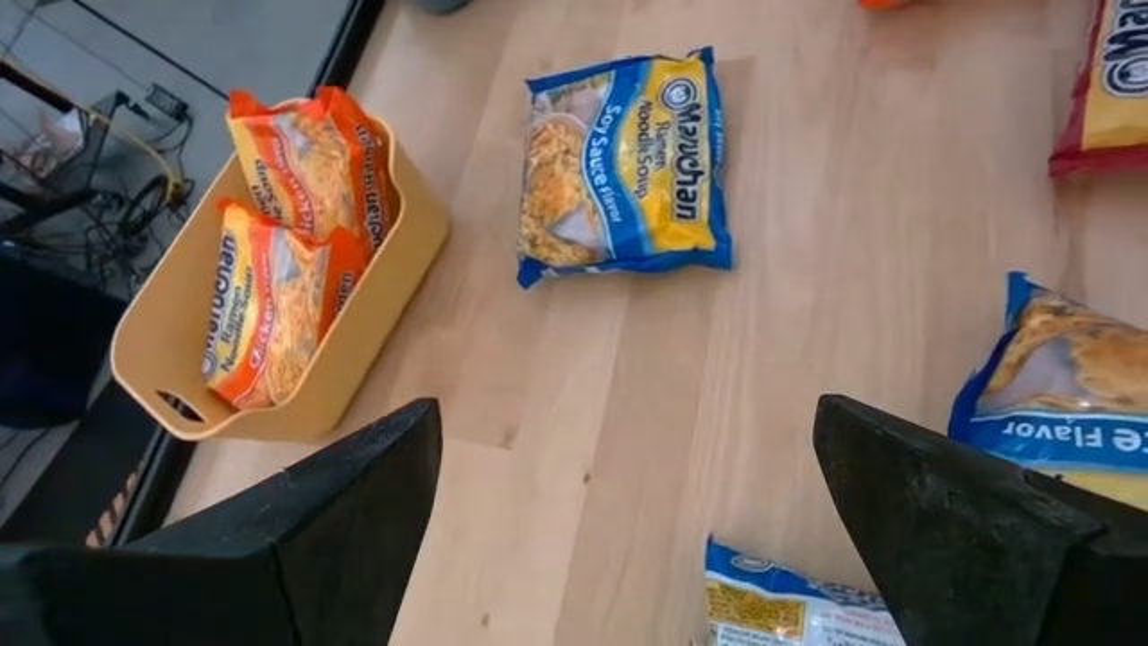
Input: Relative to the blue-white packet at column 772, row 607, tell me if the orange packet at column 284, row 275 is right or left in the image.
Output: left
Input: Horizontally in the image, is the blue-and-yellow noodle packet at column 623, row 200 on the left or the right of the orange packet at column 284, row 275?
Output: right
Input: In terms of width, is the blue-and-yellow noodle packet at column 623, row 200 larger than 6cm? Write 1 for yes and 0 for no.
Output: 1
Input: From the blue-and-yellow noodle packet at column 623, row 200, which vertical direction in the image leads to the blue-white packet at column 772, row 607? Say up or down.
Output: down
Input: Which is true of the orange packet at column 284, row 275 compared with the blue-white packet at column 772, row 607: it is farther from the camera, or it is closer to the camera?
Output: farther
Input: To drag the orange packet at column 284, row 275 across to the blue-white packet at column 772, row 607, does it go up or down in the image?
Output: down
